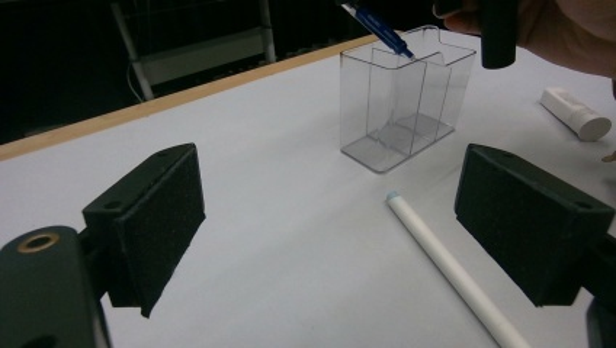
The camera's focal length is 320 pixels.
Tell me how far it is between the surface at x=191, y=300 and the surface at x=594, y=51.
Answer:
approximately 30.6 cm
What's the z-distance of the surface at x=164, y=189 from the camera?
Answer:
approximately 7.7 cm
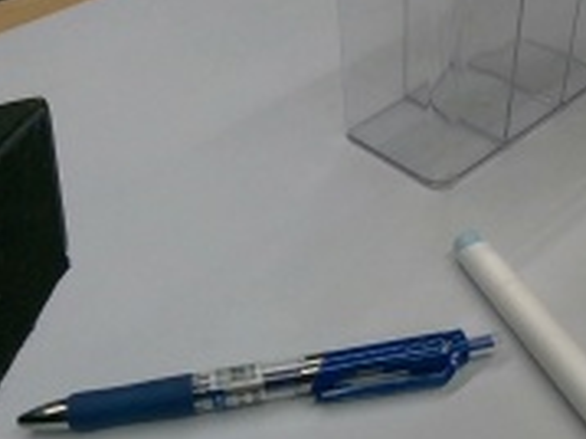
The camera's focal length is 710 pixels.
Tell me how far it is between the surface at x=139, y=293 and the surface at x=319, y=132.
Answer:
approximately 11.7 cm
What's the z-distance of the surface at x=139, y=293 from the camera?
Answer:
approximately 26.8 cm
